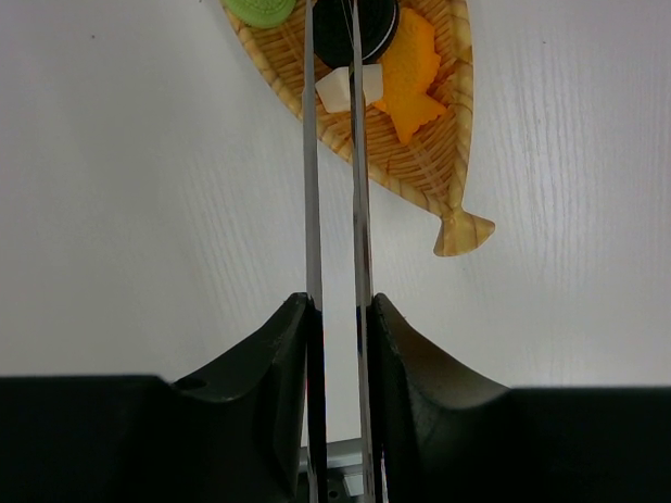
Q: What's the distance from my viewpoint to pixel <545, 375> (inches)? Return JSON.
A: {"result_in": 11.6}
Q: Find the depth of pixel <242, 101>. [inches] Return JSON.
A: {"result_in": 9.6}
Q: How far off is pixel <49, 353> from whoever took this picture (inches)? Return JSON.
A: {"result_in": 12.0}
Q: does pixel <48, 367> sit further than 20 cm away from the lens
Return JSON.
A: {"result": true}
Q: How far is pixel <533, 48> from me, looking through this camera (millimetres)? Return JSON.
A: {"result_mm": 229}
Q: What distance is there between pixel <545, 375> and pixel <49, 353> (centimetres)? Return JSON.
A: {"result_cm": 35.4}
